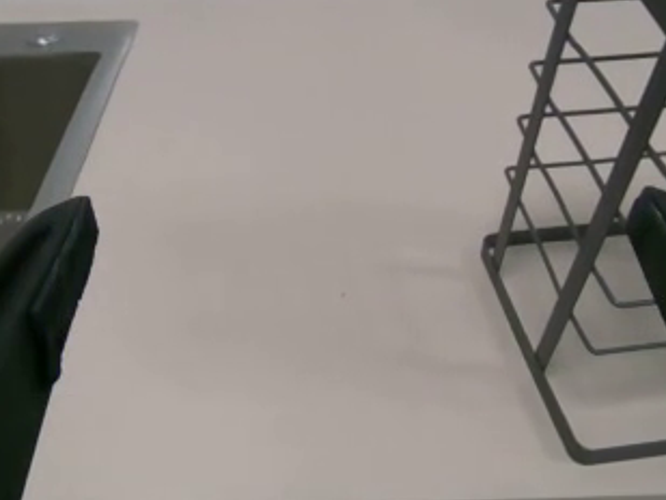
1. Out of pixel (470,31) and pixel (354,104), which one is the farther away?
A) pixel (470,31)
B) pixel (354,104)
A) pixel (470,31)
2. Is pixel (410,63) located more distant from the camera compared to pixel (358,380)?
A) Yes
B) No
A) Yes
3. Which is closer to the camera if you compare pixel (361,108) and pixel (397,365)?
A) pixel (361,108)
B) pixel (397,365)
B) pixel (397,365)
